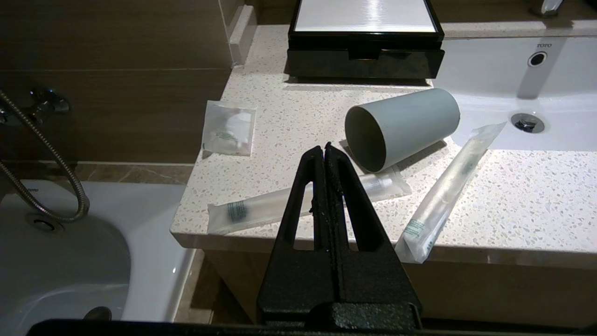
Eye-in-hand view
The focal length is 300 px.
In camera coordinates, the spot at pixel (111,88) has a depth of 55.7cm.
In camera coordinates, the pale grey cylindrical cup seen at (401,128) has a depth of 30.5cm.
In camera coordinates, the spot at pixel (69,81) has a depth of 55.4cm.
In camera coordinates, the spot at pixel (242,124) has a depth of 39.8cm.
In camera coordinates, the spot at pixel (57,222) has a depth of 67.6cm.
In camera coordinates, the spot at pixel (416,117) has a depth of 31.4cm.
